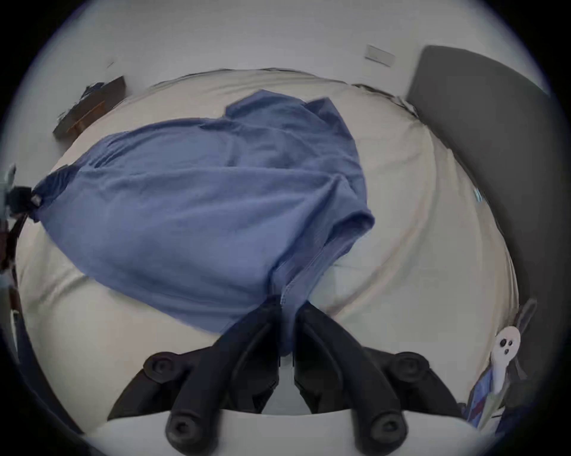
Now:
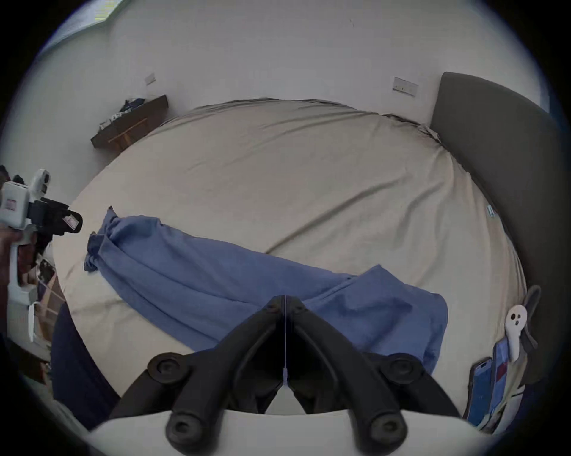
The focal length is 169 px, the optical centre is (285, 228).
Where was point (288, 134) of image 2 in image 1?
[216, 98]
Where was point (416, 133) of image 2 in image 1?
[390, 103]
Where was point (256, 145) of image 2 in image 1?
[173, 115]
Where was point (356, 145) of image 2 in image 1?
hidden
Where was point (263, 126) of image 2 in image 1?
[196, 94]
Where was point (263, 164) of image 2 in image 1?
[165, 135]
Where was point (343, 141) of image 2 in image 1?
hidden
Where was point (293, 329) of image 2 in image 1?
on the gripper
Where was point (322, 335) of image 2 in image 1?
on the gripper
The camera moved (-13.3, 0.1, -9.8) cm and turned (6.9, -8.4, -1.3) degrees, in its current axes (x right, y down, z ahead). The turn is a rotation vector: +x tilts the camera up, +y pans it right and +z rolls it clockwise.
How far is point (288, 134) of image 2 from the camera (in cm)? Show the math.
Same point in image 1: (216, 98)
Lens distortion: too large to triangulate
Depth ≈ 50.7 cm
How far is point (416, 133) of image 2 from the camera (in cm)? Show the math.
Same point in image 1: (390, 103)
Lens distortion: too large to triangulate
Depth ≈ 67.5 cm
